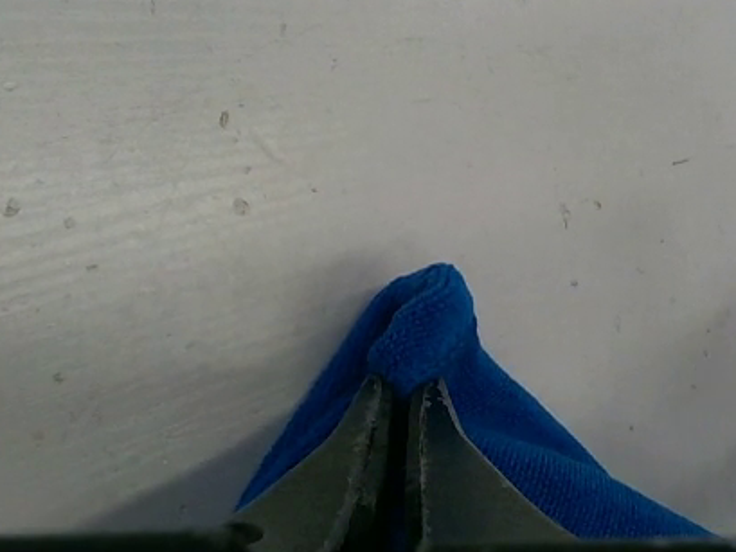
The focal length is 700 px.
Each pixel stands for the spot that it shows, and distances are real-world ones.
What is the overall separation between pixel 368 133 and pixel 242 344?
5.8cm

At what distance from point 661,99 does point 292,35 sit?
0.135 metres

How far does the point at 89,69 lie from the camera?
13.9 centimetres

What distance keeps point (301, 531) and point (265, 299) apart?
0.264 ft

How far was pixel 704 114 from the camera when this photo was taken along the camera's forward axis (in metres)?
0.241

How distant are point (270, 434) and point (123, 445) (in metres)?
0.029

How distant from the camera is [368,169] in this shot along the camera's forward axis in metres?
0.168

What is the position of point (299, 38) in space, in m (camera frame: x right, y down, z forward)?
(-0.015, -0.054, 0.162)

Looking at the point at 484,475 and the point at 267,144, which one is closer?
the point at 484,475

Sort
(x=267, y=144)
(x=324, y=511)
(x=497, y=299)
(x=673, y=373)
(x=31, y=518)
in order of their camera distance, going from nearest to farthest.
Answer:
1. (x=324, y=511)
2. (x=31, y=518)
3. (x=267, y=144)
4. (x=497, y=299)
5. (x=673, y=373)

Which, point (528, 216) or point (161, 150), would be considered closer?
point (161, 150)

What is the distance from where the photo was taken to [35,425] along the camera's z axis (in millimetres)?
128

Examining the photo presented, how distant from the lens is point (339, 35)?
16.8 cm

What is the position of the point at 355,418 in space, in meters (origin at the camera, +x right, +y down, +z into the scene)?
(-0.002, 0.024, 0.119)

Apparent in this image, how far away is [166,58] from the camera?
14.7 cm

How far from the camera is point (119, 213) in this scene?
0.139 meters

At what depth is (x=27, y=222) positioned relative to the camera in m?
0.131

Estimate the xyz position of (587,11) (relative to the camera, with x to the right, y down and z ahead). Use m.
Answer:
(0.069, -0.084, 0.214)

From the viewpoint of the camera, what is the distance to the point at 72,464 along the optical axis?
0.131 m

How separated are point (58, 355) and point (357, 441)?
6.0cm

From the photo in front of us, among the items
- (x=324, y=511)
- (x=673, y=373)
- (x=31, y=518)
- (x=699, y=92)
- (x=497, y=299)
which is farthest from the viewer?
(x=699, y=92)

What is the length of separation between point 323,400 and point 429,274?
0.117ft

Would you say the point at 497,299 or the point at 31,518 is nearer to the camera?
the point at 31,518
